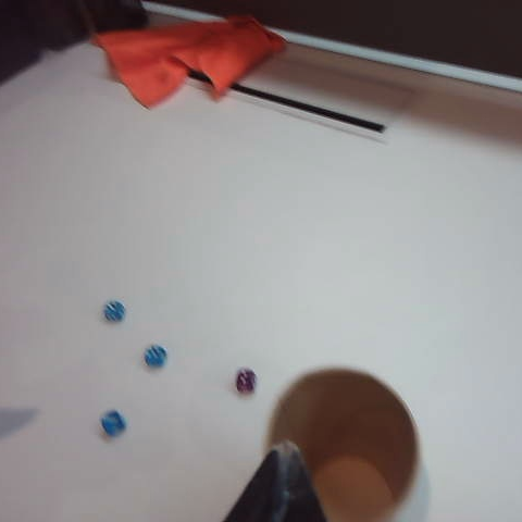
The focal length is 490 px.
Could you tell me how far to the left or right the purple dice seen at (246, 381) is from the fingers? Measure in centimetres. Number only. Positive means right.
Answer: -5.4
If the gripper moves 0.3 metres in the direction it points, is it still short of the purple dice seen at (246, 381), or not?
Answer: Nope.
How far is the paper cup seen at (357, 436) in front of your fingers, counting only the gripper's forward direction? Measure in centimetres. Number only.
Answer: 13.3
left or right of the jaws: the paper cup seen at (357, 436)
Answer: right
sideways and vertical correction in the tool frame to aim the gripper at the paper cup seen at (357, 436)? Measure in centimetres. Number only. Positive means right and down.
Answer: [2.2, 16.0]
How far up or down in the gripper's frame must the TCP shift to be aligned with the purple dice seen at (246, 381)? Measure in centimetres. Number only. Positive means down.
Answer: 17.4
